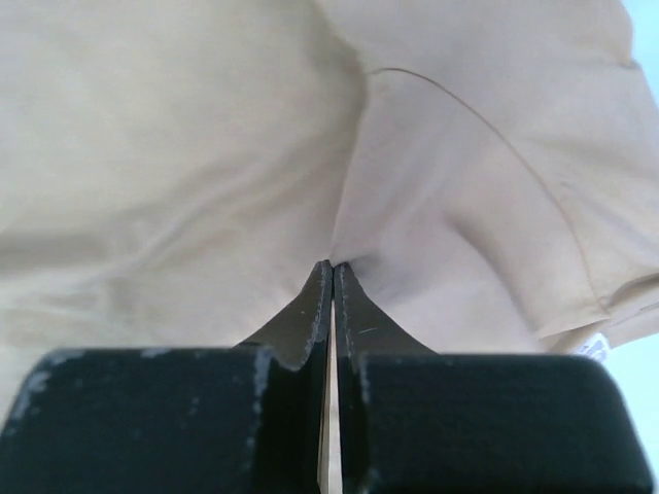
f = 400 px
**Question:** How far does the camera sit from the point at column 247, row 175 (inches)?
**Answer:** 8.0 in

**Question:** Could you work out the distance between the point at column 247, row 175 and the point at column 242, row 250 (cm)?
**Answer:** 4.3 cm

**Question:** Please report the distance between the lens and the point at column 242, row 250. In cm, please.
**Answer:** 22.3 cm

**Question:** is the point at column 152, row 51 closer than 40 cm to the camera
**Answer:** yes

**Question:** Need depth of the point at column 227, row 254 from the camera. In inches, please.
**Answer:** 8.8 in

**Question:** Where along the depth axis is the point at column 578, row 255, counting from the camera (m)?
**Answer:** 0.231 m

